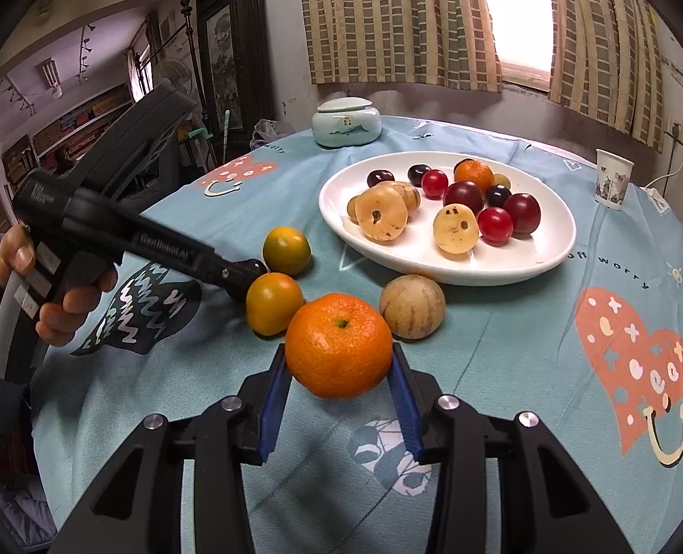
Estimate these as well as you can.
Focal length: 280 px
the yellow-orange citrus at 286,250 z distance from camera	21cm
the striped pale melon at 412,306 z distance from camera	15cm
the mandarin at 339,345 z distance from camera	10cm
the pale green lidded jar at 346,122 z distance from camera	44cm
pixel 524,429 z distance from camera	6cm
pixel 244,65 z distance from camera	115cm
